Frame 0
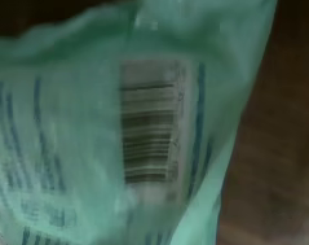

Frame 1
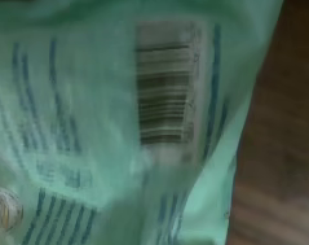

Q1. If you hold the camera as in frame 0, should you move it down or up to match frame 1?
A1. down

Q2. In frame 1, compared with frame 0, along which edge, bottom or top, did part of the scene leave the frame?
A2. top

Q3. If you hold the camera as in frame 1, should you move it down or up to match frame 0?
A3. up

